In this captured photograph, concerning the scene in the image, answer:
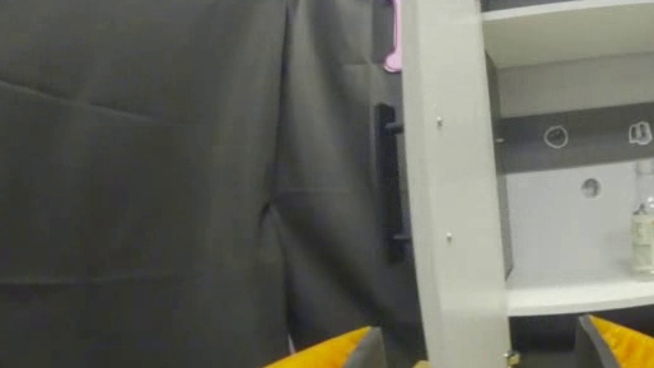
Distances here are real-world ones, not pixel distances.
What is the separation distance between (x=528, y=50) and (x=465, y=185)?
1.475ft

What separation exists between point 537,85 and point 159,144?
33.36 inches

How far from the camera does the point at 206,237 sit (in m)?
0.977

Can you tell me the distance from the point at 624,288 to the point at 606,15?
0.466m

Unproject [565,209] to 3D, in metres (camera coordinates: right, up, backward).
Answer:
(0.445, -0.068, -0.678)

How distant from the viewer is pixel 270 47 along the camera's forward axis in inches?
49.14

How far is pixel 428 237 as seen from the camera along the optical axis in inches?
10.62

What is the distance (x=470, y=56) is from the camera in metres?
0.411

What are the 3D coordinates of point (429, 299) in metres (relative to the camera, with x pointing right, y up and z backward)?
(0.065, -0.093, -0.269)

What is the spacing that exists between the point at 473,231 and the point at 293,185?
2.782 ft

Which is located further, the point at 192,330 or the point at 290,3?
the point at 290,3

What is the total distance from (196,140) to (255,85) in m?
0.301

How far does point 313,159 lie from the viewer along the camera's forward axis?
116.7 centimetres

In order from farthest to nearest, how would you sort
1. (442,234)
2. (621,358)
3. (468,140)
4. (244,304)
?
1. (244,304)
2. (468,140)
3. (442,234)
4. (621,358)

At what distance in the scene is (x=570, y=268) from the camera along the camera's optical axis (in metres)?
0.625

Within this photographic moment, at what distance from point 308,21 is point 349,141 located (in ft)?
1.662

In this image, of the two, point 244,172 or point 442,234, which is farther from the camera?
point 244,172

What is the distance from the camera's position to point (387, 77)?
113.0 centimetres

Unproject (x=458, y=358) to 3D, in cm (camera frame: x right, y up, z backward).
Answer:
(8.9, -16.0, -28.5)

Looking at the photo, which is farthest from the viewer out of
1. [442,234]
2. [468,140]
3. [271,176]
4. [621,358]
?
[271,176]

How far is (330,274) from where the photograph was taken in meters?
1.130

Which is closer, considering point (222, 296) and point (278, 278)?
point (222, 296)

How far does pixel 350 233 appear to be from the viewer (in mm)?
1110
